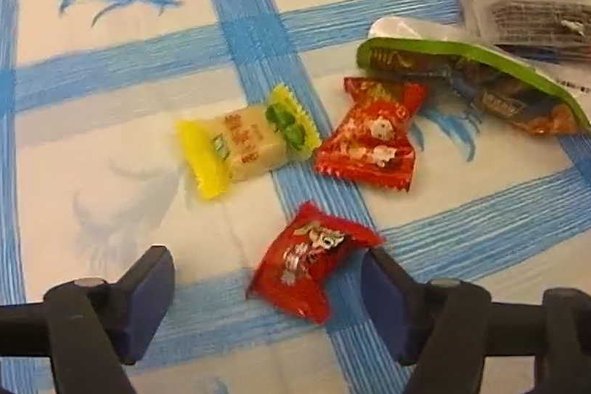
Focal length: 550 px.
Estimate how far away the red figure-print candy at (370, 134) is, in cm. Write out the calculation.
Actual span ≈ 3.7 cm
Opposite edges: (360, 183), (381, 84)
Span in the image = √((381 − 360)² + (183 − 84)²) = 101 px
Distance from the camera = focal length × actual span ÷ span in the image = 550 × 3.7 ÷ 101 = 20.1 cm
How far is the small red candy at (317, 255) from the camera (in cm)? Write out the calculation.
Actual span ≈ 3.5 cm
Opposite edges: (279, 310), (343, 219)
Span in the image = √((343 − 279)² + (310 − 219)²) = 111 px
Distance from the camera = focal length × actual span ÷ span in the image = 550 × 3.5 ÷ 111 = 17.3 cm
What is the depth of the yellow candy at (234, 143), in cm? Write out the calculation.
Actual span ≈ 4.7 cm
Opposite edges: (185, 164), (308, 114)
Span in the image = √((308 − 185)² + (164 − 114)²) = 133 px
Distance from the camera = focal length × actual span ÷ span in the image = 550 × 4.7 ÷ 133 = 19.4 cm
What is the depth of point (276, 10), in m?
0.244
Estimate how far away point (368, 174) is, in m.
0.182
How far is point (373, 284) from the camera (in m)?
0.127
